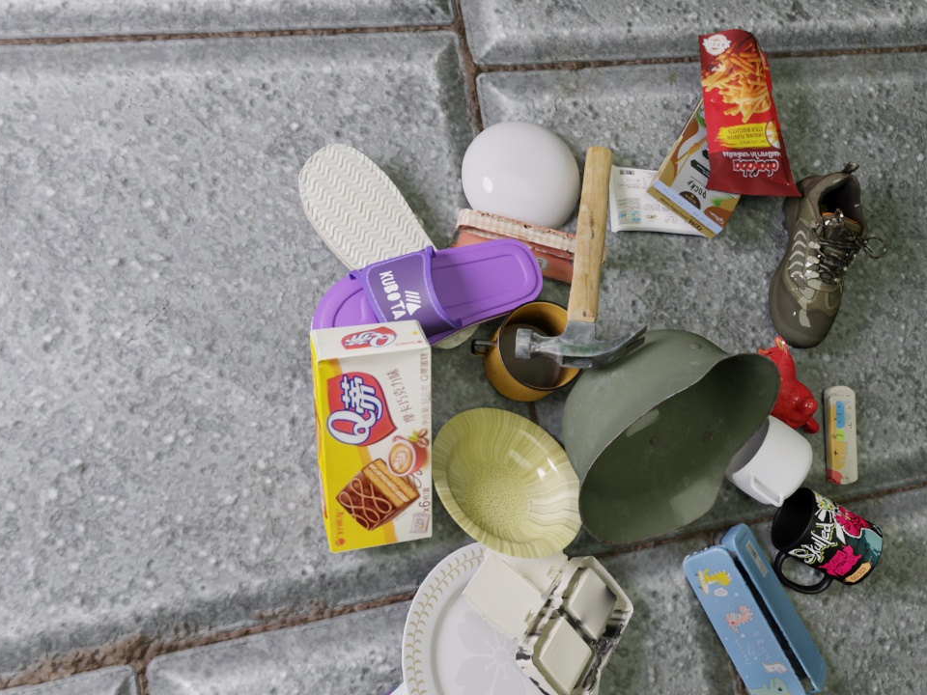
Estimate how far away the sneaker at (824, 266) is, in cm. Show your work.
Opposite edges: (847, 164), (814, 347)
Physical size across the line of sight: about 23.1 cm
Size in pixels = sqrt((847 - 814)^2 + (347 - 164)^2) = 186 px
Focal length: about 890 px
Distance from the camera = focal length * physical size / size in pixels = 890 * 23.1 / 186 = 110.5 cm
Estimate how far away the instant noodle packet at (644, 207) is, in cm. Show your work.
Opposite edges: (611, 231), (699, 231)
Physical size across the line of sight: about 11.1 cm
Size in pixels = 699 - 611 = 88 px
Distance from the camera = focal length * physical size / size in pixels = 890 * 11.1 / 88 = 112.3 cm
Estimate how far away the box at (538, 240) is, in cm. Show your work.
Opposite edges: (456, 230), (573, 259)
Physical size across the line of sight: about 14.3 cm
Size in pixels = sqrt((573 - 456)^2 + (259 - 230)^2) = 121 px
Distance from the camera = focal length * physical size / size in pixels = 890 * 14.3 / 121 = 105.2 cm
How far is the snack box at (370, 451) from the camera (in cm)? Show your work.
Opposite edges: (371, 323), (386, 545)
Physical size across the line of sight: about 22.4 cm
Size in pixels = sqrt((386 - 371)^2 + (545 - 323)^2) = 223 px
Distance from the camera = focal length * physical size / size in pixels = 890 * 22.4 / 223 = 89.4 cm
